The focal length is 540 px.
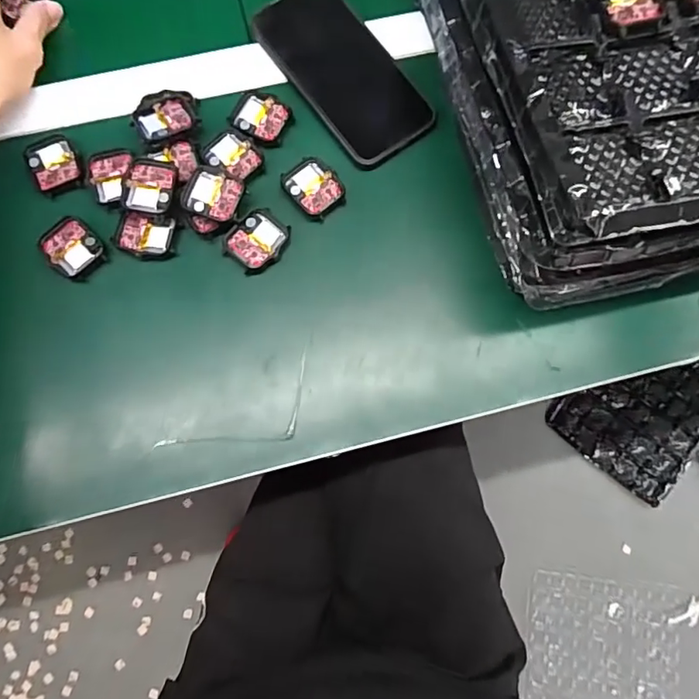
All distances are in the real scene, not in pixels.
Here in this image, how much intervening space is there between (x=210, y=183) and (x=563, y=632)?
41.06 inches

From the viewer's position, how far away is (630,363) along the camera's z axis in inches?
15.60

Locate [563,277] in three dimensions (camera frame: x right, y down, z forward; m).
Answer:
(0.139, -0.047, 0.350)

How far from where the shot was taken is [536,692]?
994mm

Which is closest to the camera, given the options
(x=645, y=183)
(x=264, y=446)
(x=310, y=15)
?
(x=645, y=183)

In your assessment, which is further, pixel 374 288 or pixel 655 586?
pixel 655 586

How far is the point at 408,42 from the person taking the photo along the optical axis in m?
0.436

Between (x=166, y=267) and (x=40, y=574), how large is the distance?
3.144ft

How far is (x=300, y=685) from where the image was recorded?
1.551 ft

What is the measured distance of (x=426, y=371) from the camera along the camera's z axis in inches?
15.55

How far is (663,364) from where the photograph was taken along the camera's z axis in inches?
15.61

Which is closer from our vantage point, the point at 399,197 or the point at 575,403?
the point at 399,197

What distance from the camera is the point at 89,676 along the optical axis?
1.025 metres

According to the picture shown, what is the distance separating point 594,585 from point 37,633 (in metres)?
1.077

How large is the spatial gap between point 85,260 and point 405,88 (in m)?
0.283

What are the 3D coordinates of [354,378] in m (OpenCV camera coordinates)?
(0.003, 0.021, 0.395)

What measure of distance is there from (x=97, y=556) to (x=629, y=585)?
1032mm

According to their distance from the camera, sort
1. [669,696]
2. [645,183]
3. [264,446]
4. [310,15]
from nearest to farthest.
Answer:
[645,183] → [264,446] → [310,15] → [669,696]

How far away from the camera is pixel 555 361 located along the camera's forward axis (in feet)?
1.306

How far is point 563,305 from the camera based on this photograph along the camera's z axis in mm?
405

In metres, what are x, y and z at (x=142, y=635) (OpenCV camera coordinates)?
(-0.402, 0.553, 1.044)

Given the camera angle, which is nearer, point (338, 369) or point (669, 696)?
point (338, 369)

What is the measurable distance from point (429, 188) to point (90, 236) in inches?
10.25
